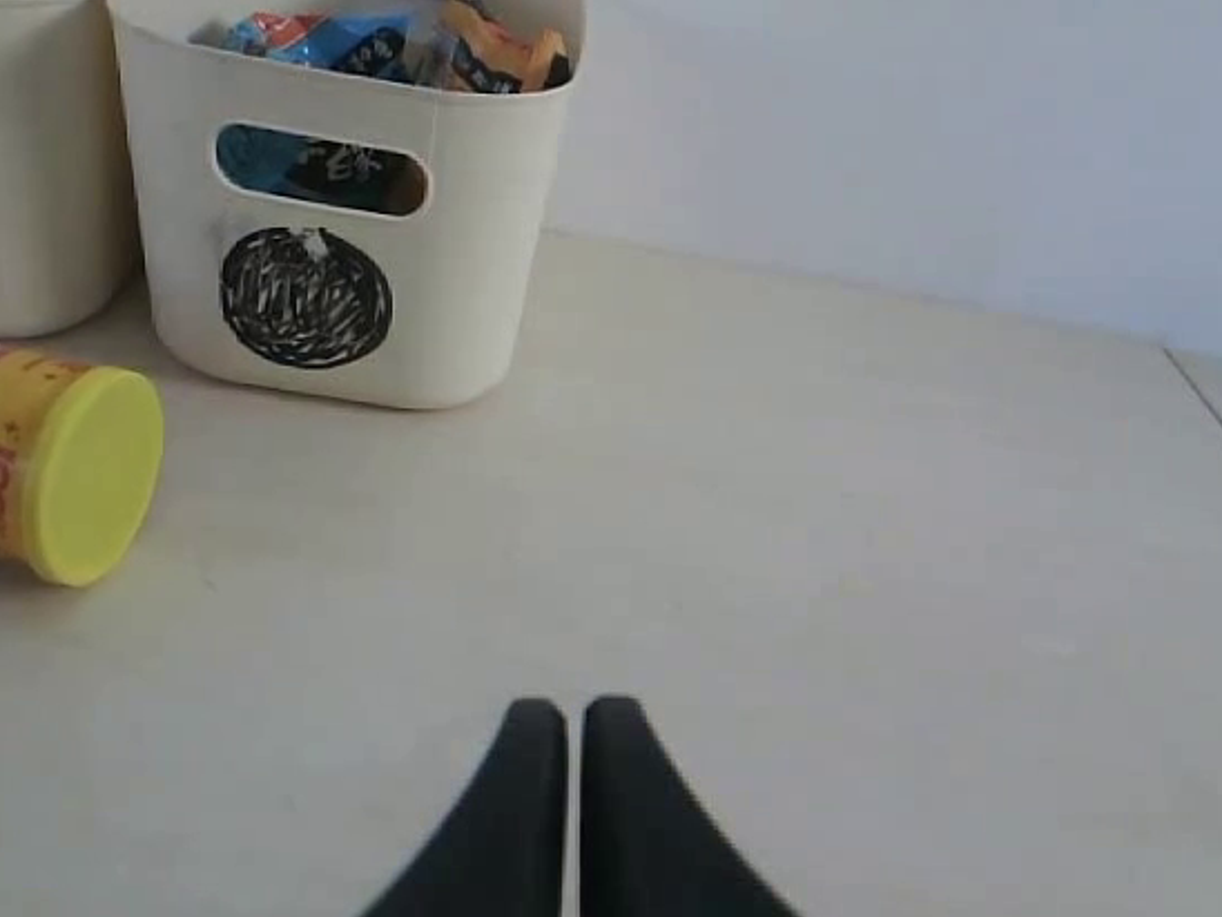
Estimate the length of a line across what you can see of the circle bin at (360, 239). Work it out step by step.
True size ≈ 15.9 cm
Opposite edges: (139, 200), (545, 200)
Apparent size = 545 - 139 = 406 px
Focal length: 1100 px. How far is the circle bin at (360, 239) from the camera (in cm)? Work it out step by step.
Depth = focal length · true size / apparent size = 1100 · 15.9 / 406 = 43.1 cm
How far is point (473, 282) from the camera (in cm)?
44.6
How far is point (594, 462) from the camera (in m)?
0.48
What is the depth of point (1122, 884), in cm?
34.3
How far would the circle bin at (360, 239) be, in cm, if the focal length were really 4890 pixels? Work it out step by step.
Depth = focal length · true size / apparent size = 4890 · 15.9 / 406 = 191.5 cm
